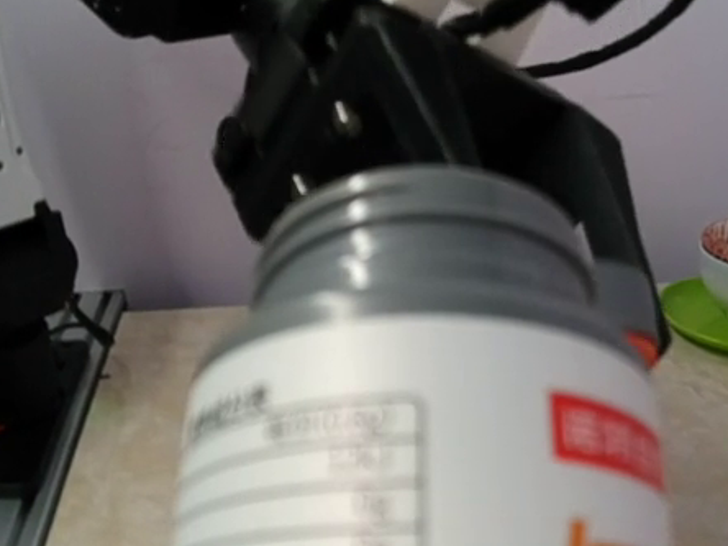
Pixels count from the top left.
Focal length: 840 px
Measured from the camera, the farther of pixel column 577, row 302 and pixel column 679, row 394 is pixel column 679, row 394.
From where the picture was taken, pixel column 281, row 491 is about 6.7 cm away.
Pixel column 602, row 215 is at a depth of 21.5 cm.
